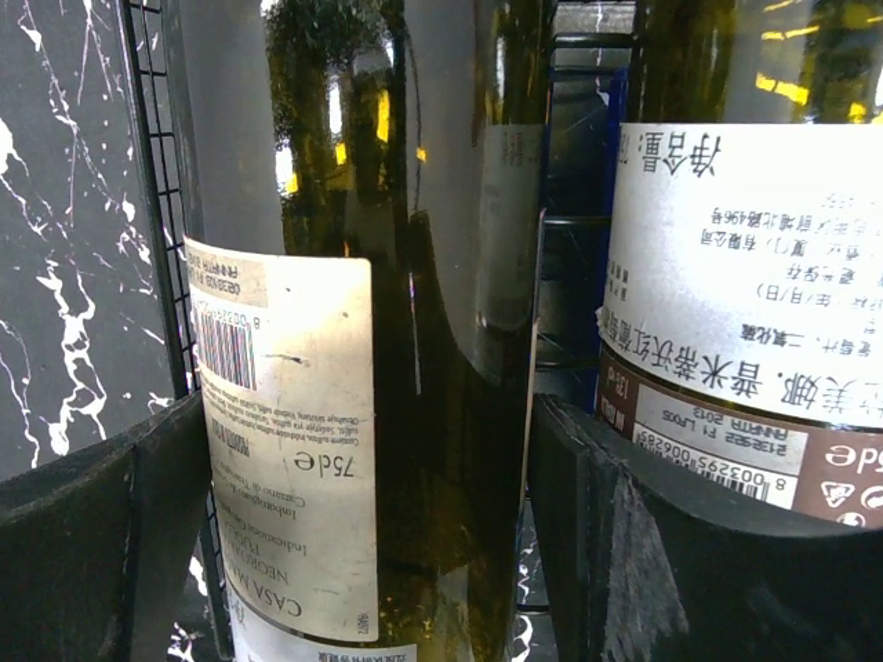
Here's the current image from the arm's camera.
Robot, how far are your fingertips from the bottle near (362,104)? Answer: Around 8.0 cm, I'd say.
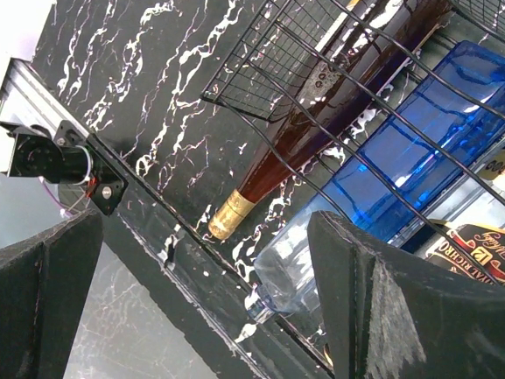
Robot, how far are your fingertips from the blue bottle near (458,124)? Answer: Around 24.2 cm, I'd say.
